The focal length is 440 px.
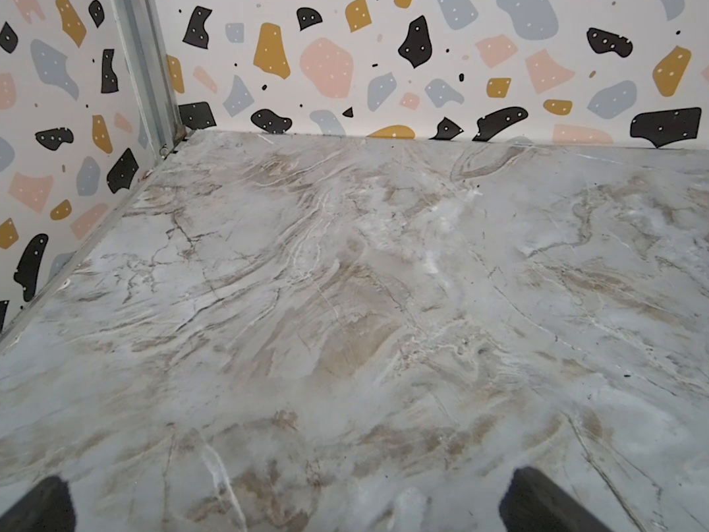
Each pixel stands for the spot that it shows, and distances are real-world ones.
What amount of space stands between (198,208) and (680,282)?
1.137 ft

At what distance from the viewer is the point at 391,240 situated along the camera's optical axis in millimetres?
338

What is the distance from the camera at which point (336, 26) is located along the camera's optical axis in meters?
0.436

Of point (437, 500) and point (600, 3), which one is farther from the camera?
point (600, 3)

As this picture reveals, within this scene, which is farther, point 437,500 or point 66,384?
point 66,384

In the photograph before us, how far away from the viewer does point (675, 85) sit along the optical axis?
453mm

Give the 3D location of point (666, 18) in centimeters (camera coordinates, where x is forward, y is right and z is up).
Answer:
(41.9, 26.7, 20.4)

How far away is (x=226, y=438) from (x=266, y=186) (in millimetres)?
225

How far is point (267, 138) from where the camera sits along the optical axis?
1.529 ft

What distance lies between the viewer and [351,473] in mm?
214

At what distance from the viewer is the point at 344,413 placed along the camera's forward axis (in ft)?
0.773

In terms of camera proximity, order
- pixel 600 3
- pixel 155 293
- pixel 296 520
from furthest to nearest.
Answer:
pixel 600 3 > pixel 155 293 > pixel 296 520

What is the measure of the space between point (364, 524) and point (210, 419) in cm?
8.9

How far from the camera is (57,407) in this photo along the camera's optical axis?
0.230 metres

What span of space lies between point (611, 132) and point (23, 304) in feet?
1.891

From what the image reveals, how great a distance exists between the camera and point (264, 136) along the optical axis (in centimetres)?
47.0

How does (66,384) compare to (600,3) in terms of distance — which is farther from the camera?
(600,3)

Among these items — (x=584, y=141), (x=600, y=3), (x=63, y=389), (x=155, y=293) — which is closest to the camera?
(x=63, y=389)

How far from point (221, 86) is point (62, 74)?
16.8 centimetres

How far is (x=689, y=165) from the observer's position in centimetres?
40.9

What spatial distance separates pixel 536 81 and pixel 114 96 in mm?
431

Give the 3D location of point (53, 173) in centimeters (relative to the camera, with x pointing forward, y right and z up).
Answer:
(36.0, -27.2, 7.8)

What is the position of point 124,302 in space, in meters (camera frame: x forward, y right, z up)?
(0.287, -0.160, -0.024)
